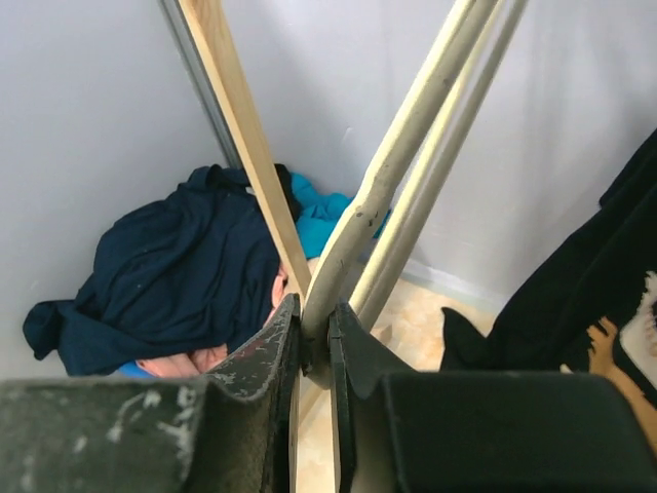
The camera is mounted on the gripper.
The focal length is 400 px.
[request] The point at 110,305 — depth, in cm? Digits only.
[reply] 56.3
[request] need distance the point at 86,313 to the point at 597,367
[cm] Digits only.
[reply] 64.2
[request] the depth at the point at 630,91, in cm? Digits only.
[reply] 37.1
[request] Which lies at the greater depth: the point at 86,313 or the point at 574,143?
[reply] point at 86,313
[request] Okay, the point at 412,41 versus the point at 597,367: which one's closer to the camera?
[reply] point at 597,367
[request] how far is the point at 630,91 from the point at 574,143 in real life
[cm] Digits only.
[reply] 7.1
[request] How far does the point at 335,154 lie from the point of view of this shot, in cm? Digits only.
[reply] 65.8
